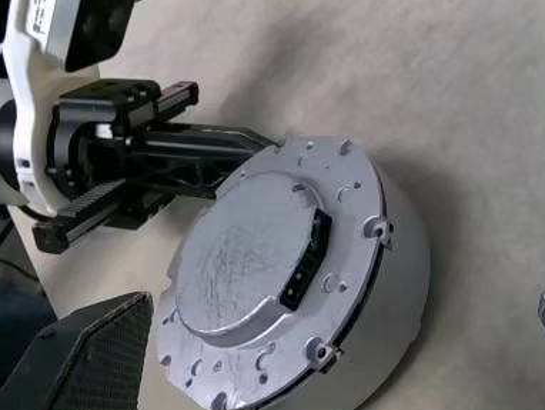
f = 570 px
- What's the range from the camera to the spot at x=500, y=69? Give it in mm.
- 190 mm
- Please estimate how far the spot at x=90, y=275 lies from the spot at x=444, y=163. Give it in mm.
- 218 mm
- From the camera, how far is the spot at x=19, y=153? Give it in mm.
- 234 mm
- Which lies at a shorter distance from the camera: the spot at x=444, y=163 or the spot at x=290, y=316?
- the spot at x=290, y=316
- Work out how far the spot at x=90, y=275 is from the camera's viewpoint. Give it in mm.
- 322 mm
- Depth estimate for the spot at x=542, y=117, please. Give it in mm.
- 169 mm
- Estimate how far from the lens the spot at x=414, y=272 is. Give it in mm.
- 148 mm
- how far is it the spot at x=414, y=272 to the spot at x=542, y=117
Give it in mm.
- 65 mm
